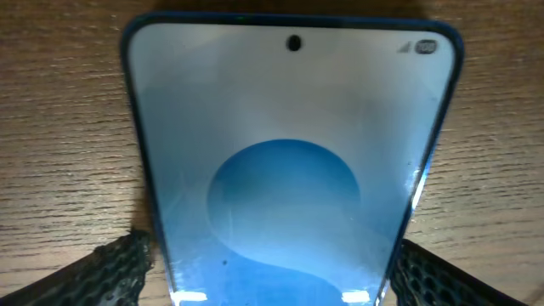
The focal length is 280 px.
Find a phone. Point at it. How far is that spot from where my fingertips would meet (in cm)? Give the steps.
Where the fingertips would meet: pixel (269, 251), depth ≈ 9.5 cm
Phone: pixel (290, 104), depth ≈ 6.4 cm
Ahead = object depth - fingertip depth = 6.4 - 9.5 = -3.1 cm
Right of the fingertips ≈ 0.5 cm
Down from the fingertips ≈ -4.5 cm
Straight-line distance = sqrt(ahead^2 + right^2 + down^2) = sqrt((-3.1)^2 + 0.5^2 + (-4.5)^2) = 5.5 cm
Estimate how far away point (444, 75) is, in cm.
6.1
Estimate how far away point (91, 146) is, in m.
0.079
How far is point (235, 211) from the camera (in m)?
0.078
